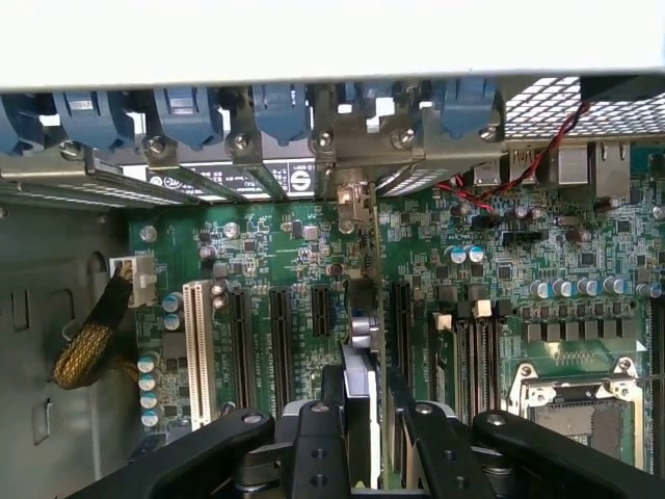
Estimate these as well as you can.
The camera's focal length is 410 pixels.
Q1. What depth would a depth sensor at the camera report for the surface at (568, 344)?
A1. 8.6 in.

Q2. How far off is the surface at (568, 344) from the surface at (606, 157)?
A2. 3.9 in.

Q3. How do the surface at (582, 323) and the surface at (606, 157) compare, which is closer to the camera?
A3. The surface at (606, 157).

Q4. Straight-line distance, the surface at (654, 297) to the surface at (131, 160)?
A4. 9.9 in.

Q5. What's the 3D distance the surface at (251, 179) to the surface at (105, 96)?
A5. 2.1 in.

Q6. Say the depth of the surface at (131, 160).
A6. 4.0 in.

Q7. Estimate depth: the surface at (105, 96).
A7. 3.2 in.

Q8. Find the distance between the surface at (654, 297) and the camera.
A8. 8.4 in.

